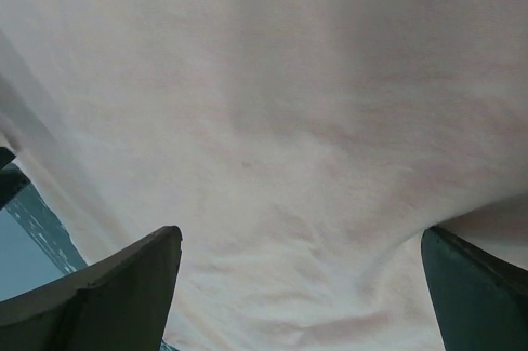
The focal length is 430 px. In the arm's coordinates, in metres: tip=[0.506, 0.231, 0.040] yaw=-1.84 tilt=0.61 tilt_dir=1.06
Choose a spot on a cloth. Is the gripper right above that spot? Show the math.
Cloth: pixel (299, 89)
Going straight down, the gripper lands at: (337, 189)
Gap right in the picture ≈ -0.015 m
Gap up in the picture ≈ 0.040 m
Picture right, in the arm's axes = (cos(yaw), sin(yaw)) = (cos(-1.84), sin(-1.84)) = (-0.266, -0.964)
Picture up, in the arm's axes = (-sin(yaw), cos(yaw)) = (0.964, -0.266)
Move = gap right × picture right + gap up × picture up = -0.015 × (-0.266, -0.964) + 0.040 × (0.964, -0.266) = (0.043, 0.004) m
Target = tip + move = (0.506, 0.231) + (0.043, 0.004) = (0.549, 0.235) m
Length of the move = √(0.043² + 0.004²) = 0.043 m
Lined up (within 0.02 m)? 0.043 ≥ 0.02, so no
